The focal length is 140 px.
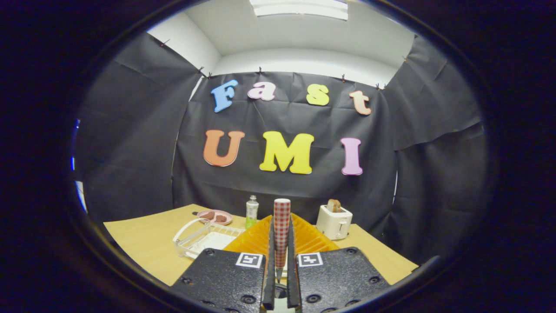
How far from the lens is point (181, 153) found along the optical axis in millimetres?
893

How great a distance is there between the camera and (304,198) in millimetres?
869

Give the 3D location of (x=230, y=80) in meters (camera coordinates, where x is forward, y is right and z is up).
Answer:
(1.029, -0.472, 0.843)

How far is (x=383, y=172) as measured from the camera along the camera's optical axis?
85.0 centimetres

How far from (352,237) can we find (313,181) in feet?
1.585

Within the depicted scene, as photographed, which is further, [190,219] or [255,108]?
[255,108]

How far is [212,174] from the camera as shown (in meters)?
0.901

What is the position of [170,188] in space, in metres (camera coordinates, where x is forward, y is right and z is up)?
(0.845, -0.901, -0.260)

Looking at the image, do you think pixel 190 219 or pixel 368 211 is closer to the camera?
pixel 190 219

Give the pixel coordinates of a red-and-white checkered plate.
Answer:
(282, 212)

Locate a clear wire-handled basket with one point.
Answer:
(204,239)

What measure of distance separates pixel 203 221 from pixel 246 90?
3.716 ft

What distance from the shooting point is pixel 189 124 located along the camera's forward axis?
92.7 centimetres

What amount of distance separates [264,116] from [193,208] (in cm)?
88.6

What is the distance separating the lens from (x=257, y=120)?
0.972 metres

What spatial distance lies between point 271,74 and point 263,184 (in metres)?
1.091

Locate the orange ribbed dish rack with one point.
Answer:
(309, 238)

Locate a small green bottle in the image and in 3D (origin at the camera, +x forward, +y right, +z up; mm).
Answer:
[251,212], at (624, -146, -289)

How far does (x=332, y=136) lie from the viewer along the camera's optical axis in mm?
942

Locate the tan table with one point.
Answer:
(139, 243)

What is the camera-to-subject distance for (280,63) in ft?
3.595
